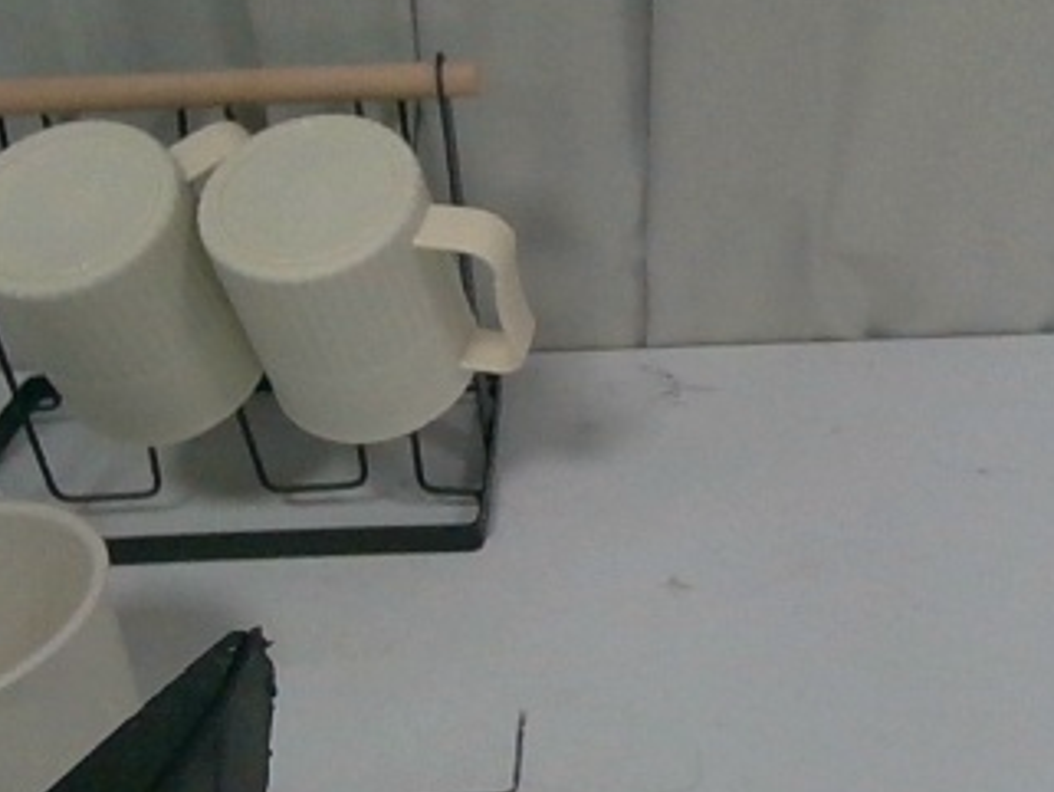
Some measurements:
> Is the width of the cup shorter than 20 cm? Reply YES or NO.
YES
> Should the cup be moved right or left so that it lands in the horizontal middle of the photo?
right
